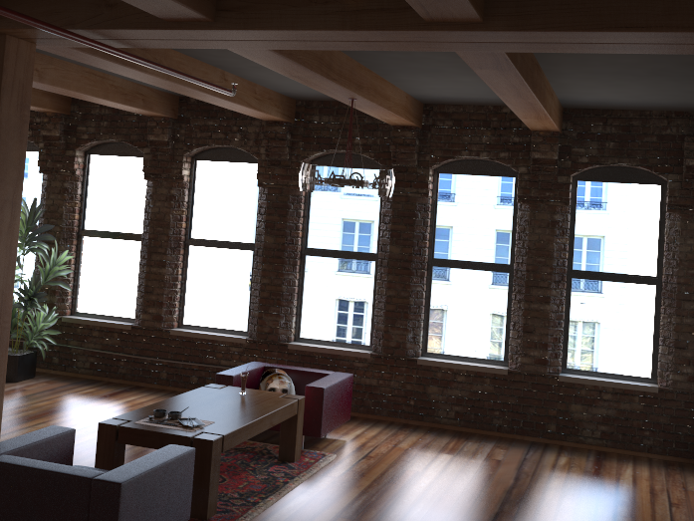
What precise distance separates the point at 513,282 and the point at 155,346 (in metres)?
4.19

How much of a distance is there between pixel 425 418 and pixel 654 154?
3.58 m

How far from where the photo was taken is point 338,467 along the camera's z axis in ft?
25.2

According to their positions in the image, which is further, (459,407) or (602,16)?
(459,407)

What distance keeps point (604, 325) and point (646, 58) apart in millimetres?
3614

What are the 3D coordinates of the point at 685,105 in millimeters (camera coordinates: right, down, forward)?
(3172, -1449, 8101)

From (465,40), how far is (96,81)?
5.22 meters

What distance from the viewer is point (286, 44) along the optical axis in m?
4.97

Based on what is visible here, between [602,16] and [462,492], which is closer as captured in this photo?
[602,16]

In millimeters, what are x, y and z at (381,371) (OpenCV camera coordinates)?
(374, 1170, 9578)

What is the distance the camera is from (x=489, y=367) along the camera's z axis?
922 cm

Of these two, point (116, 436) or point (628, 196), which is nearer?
point (116, 436)

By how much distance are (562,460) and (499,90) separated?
12.6ft

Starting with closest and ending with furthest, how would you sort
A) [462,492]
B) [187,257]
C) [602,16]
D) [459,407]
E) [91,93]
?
1. [602,16]
2. [462,492]
3. [91,93]
4. [459,407]
5. [187,257]

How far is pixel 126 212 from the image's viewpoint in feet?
35.2

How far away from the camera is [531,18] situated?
4181 millimetres

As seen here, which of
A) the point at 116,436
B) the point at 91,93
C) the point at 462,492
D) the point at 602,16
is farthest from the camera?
the point at 91,93

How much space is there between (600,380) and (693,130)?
2.62m

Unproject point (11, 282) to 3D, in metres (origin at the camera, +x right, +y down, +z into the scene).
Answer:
(-2.10, 0.13, 5.60)

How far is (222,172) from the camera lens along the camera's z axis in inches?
407

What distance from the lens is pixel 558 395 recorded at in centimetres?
901

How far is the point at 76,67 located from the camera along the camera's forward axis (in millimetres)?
8322

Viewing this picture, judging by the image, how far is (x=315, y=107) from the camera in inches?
382
